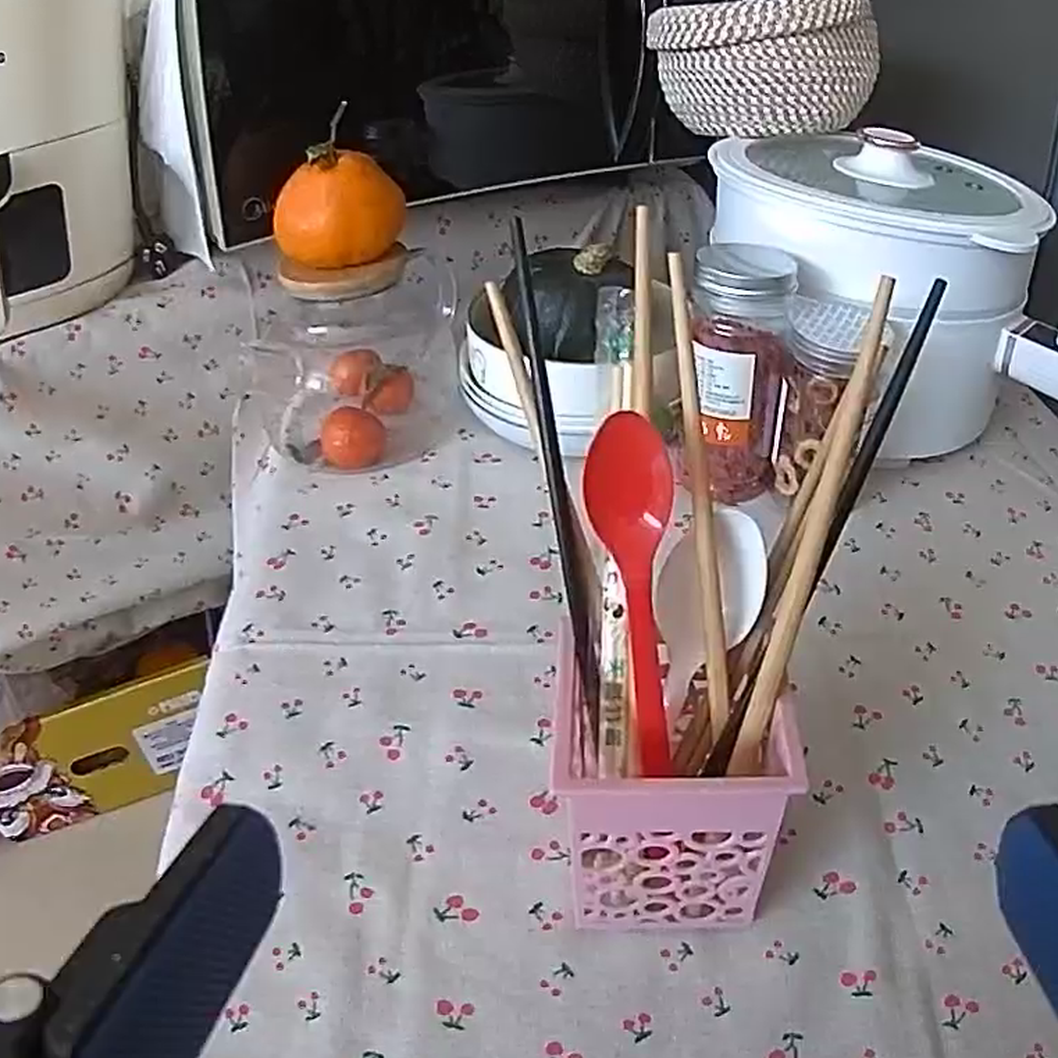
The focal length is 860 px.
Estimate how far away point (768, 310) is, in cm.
44.1
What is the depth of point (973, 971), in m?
0.292
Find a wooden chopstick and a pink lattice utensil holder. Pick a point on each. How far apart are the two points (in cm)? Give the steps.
Wooden chopstick: pixel (708, 541), depth ≈ 27.3 cm
Pink lattice utensil holder: pixel (661, 848), depth ≈ 27.6 cm
Offset in the image plane ≈ 10.3 cm
Depth offset = 27.6 − 27.3 = 0.3 cm
Distance = √(offset in the image plane² + depth offset²) = √(10.3² + 0.3²) = 10.3 cm
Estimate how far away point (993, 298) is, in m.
0.470
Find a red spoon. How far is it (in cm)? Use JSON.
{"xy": [630, 471], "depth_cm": 24.9}
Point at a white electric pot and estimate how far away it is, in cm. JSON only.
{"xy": [862, 207], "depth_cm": 43.6}
